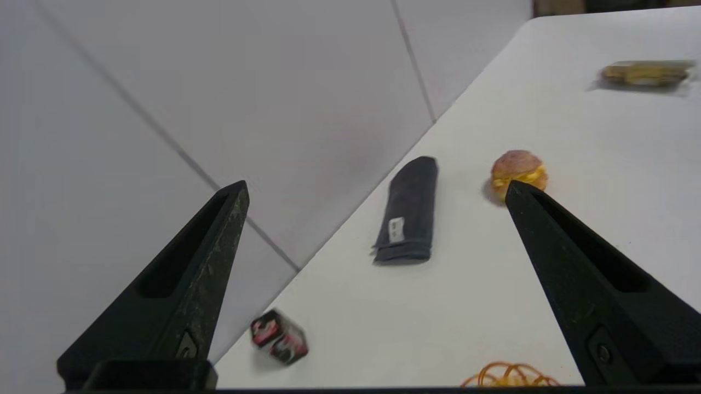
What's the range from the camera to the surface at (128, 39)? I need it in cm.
37.1 cm
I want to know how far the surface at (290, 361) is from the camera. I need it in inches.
19.8 in
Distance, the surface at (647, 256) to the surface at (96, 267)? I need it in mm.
646 mm
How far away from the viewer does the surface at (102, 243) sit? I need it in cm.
41.9 cm
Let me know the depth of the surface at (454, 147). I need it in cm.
66.2 cm
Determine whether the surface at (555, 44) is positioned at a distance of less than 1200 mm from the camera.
yes
